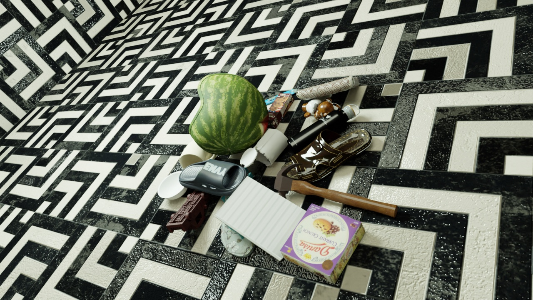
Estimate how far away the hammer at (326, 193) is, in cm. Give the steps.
Opposite edges: (274, 182), (397, 206)
Actual size parallel to the image plane ≈ 31.2 cm
Size in pixels = √((397 − 274)² + (206 − 182)²) = 125 px
Focal length ≈ 380 px
Depth = focal length × actual size ÷ size in pixels = 380 × 31.2 ÷ 125 = 94.8 cm
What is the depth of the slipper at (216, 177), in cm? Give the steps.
Opposite edges: (183, 169), (240, 184)
Actual size parallel to the image plane ≈ 17.5 cm
Size in pixels = √((240 − 183)² + (184 − 169)²) = 59 px
Depth = focal length × actual size ÷ size in pixels = 380 × 17.5 ÷ 59 = 112.7 cm
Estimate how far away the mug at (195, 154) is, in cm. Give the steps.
Opposite edges: (181, 166), (216, 155)
Actual size parallel to the image plane ≈ 12.2 cm
Size in pixels = √((216 − 181)² + (166 − 155)²) = 37 px
Depth = focal length × actual size ÷ size in pixels = 380 × 12.2 ÷ 37 = 125.3 cm
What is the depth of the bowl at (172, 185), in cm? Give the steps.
Opposite edges: (157, 188), (187, 188)
Actual size parallel to the image plane ≈ 9.5 cm
Size in pixels = 187 − 157 = 30 px
Depth = focal length × actual size ÷ size in pixels = 380 × 9.5 ÷ 30 = 120.3 cm
